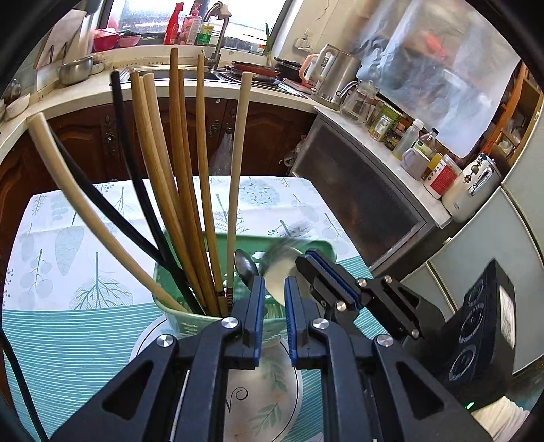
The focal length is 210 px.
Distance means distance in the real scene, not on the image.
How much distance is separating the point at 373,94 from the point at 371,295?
93.1cm

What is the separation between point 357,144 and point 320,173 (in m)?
0.224

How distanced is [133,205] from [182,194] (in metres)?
0.269

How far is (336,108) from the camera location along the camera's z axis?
32.39 inches

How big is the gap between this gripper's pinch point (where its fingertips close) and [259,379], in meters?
0.164

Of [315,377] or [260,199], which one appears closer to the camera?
[315,377]

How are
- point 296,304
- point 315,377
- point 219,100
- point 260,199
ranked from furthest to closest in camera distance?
point 219,100
point 260,199
point 315,377
point 296,304

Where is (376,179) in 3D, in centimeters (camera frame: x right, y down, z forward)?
(34.6, -17.0, 61.3)

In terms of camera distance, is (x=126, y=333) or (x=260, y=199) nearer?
(x=126, y=333)

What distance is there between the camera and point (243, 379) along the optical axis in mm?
201

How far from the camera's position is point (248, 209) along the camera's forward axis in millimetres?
384

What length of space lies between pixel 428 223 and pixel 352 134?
15.52 inches

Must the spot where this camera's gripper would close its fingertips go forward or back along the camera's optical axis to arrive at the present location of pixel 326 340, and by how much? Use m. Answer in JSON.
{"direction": "back", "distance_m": 0.061}

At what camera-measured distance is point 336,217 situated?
78.9 cm

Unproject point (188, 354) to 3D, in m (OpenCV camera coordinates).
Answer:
(-0.031, 0.046, 0.064)

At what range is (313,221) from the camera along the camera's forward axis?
0.428 metres

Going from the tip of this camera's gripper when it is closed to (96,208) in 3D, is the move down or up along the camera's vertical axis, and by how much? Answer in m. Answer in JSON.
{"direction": "up", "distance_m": 0.073}

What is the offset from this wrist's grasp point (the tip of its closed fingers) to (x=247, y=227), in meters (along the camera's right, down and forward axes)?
(-0.039, -0.039, 0.226)

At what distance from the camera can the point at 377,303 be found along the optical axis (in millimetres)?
128

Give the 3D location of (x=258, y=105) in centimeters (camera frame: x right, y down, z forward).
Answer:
(-4.7, -46.0, 67.5)

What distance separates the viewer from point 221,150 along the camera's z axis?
2.436ft

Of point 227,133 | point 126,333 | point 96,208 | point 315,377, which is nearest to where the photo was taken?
point 126,333

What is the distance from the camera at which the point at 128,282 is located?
225mm

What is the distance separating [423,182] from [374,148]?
233 mm

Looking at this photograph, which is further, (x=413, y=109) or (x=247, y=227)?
(x=413, y=109)

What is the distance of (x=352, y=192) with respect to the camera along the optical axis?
0.709 meters

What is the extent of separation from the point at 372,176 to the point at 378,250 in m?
0.251
